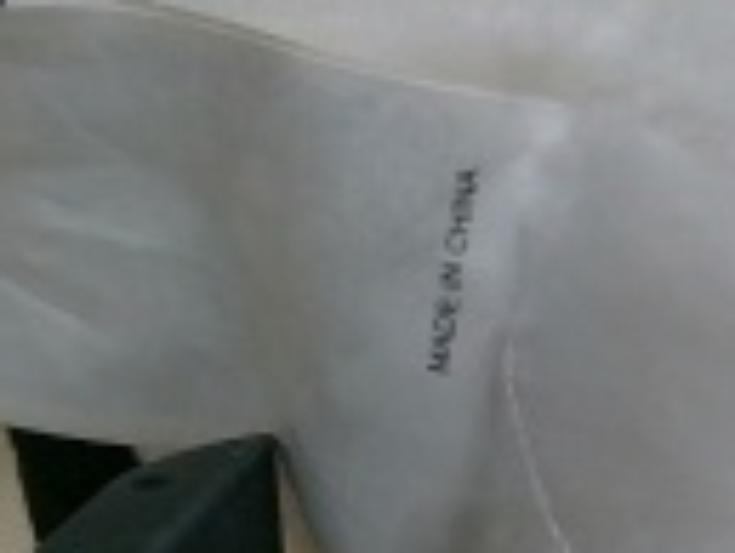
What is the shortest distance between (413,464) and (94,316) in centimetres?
2.6

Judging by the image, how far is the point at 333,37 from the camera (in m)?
0.079

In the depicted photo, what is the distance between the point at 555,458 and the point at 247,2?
0.034 metres

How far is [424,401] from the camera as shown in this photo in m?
0.079

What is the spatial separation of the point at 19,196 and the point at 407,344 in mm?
29

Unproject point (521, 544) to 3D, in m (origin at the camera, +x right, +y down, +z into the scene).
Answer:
(0.010, 0.017, 0.078)

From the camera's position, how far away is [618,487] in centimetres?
8.5

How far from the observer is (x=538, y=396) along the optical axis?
7.5 centimetres

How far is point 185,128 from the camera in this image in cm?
8.3

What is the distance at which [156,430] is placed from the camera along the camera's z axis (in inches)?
3.74

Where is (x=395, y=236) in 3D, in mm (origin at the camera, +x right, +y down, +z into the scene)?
(2, -2, 77)

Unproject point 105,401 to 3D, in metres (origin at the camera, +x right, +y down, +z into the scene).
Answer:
(-0.018, 0.009, 0.095)

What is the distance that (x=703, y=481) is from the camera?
0.082 metres

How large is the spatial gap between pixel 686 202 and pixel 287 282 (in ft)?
0.085

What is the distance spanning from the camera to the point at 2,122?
8.8cm

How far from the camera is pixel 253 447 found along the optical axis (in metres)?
0.088
